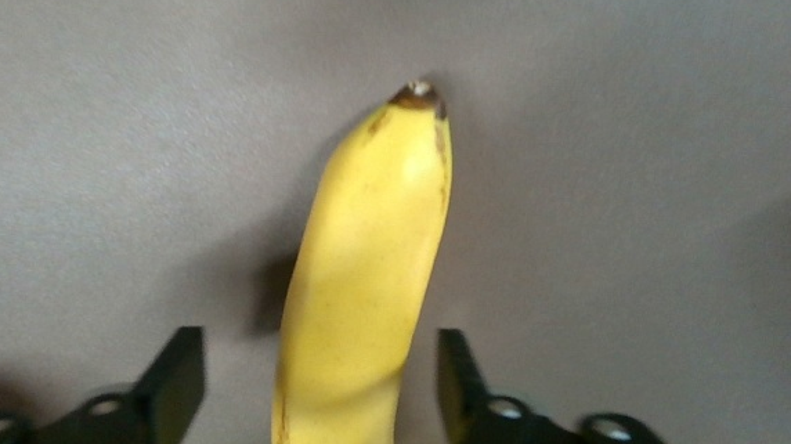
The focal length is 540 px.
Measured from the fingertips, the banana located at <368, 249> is 2 in away.
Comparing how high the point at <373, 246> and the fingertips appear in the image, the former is higher.
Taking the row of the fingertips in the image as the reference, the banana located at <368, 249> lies above it.
